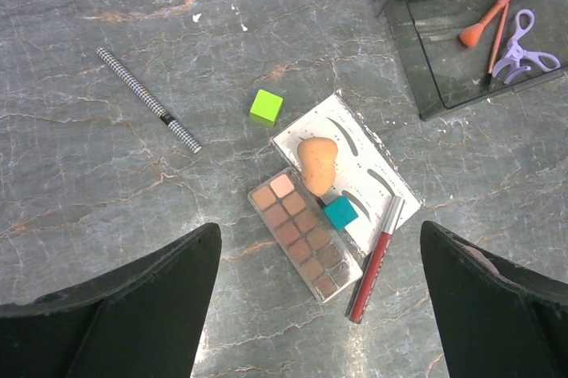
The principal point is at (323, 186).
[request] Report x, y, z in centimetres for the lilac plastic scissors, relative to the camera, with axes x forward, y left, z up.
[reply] (39.1, -22.1, 15.1)
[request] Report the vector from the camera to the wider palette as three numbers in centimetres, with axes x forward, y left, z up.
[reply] (33.8, 3.8, -1.5)
